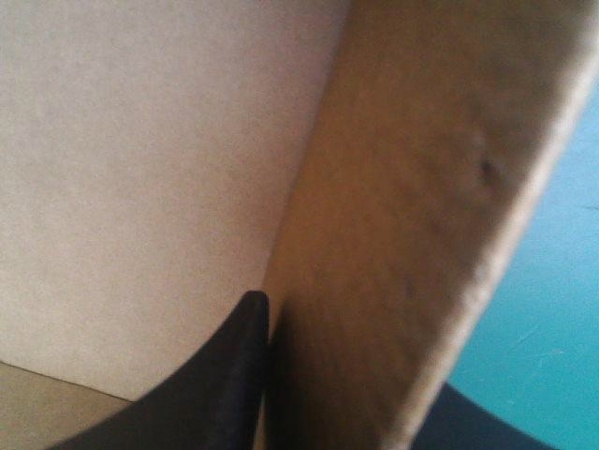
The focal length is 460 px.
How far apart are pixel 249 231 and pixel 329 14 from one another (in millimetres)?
73

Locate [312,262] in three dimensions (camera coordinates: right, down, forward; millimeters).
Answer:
(3, 14, 106)

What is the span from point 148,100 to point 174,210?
0.120ft

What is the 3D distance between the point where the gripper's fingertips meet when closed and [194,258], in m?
0.057

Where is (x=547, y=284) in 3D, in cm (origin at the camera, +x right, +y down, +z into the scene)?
(8.6, 2.8, 16.0)

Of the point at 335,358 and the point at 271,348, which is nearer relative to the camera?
the point at 335,358

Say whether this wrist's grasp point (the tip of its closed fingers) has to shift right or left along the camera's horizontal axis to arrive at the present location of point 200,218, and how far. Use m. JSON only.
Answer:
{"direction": "left", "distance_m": 0.035}

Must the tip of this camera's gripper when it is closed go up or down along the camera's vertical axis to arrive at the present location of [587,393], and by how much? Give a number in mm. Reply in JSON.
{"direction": "down", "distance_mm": 39}

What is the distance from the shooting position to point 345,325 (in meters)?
0.080

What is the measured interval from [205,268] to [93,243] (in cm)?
4.0

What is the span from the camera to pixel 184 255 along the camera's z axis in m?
0.162

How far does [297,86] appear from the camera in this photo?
0.460ft

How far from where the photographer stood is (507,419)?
0.181 metres

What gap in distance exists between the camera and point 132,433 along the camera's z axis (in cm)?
6.1

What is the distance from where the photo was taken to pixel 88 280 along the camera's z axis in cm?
16.8

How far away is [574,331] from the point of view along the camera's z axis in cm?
16.6

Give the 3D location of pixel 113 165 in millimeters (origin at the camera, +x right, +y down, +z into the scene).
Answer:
(-60, -12, 152)

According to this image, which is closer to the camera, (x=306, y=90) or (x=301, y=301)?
(x=301, y=301)

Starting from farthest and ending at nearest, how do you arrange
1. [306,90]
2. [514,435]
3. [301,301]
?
[306,90] > [301,301] > [514,435]

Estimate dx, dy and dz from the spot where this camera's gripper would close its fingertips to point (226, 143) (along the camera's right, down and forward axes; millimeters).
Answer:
(-24, -51, 25)

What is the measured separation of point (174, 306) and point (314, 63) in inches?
3.89

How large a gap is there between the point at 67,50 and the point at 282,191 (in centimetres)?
7.7

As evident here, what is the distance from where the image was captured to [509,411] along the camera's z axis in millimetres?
180

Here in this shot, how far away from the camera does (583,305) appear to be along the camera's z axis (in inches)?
6.40

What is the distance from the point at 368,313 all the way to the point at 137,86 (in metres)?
0.106

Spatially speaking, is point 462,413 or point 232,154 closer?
point 462,413

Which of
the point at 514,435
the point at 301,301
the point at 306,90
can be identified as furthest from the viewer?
the point at 306,90
